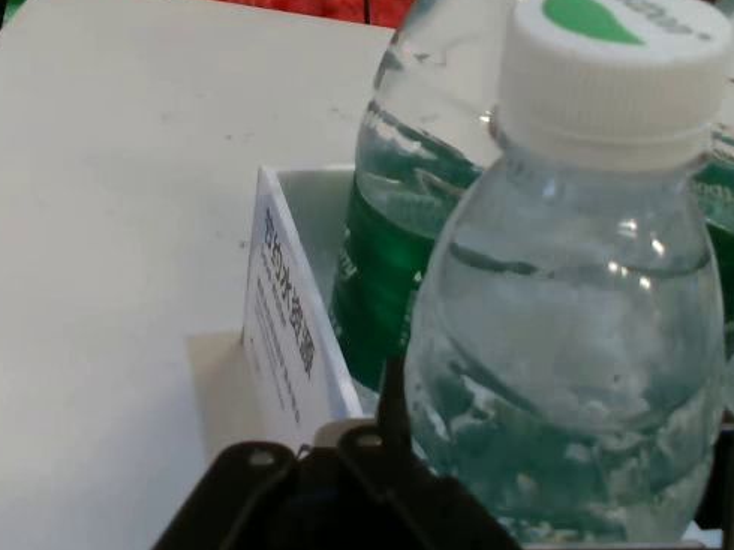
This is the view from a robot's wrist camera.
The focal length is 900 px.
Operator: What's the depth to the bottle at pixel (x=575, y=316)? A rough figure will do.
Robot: 137 millimeters
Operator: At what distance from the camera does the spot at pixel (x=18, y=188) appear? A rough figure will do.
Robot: 400 millimeters
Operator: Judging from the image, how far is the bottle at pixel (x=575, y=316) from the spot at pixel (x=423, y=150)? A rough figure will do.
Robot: 104 millimeters
